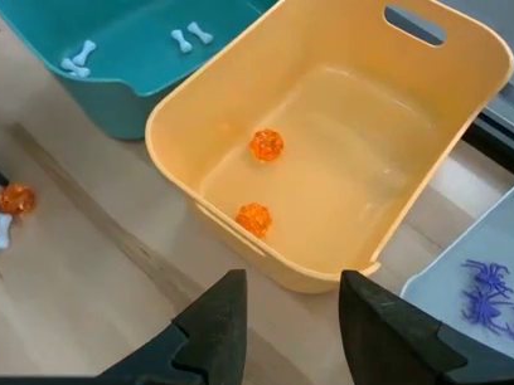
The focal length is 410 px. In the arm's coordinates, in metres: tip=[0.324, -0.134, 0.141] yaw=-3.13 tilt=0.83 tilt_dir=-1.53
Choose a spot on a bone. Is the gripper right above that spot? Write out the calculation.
Bone: pixel (194, 29)
Going straight down, the gripper lands at: (287, 369)
Error right in the image ≈ -0.073 m
Error up in the image ≈ 0.271 m
Image right, in the arm's axes = (cos(yaw), sin(yaw)) = (cos(-3.13), sin(-3.13)) = (-1.000, -0.012)
Image up, in the arm's axes = (-sin(yaw), cos(yaw)) = (0.012, -1.000)
Move = error right · image right + error up · image up = -0.073 · (-1.000, -0.012) + 0.271 · (0.012, -1.000) = (0.076, -0.270) m
Target = tip + move = (0.324, -0.134) + (0.076, -0.270) = (0.400, -0.404) m
Length of the move = √(0.076² + (-0.270)²) = 0.280 m
Lined up (within 0.02 m)? 0.280 ≥ 0.02, so no
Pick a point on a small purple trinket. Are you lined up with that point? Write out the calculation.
Small purple trinket: pixel (483, 312)
Going straight down, the gripper lands at: (287, 369)
Error right in the image ≈ 0.121 m
Error up in the image ≈ 0.033 m
Image right, in the arm's axes = (cos(yaw), sin(yaw)) = (cos(-3.13), sin(-3.13)) = (-1.000, -0.012)
Image up, in the arm's axes = (-sin(yaw), cos(yaw)) = (0.012, -1.000)
Move = error right · image right + error up · image up = 0.121 · (-1.000, -0.012) + 0.033 · (0.012, -1.000) = (-0.121, -0.034) m
Target = tip + move = (0.324, -0.134) + (-0.121, -0.034) = (0.203, -0.168) m
Length of the move = √((-0.121)² + (-0.034)²) = 0.126 m
Lined up (within 0.02 m)? 0.126 ≥ 0.02, so no
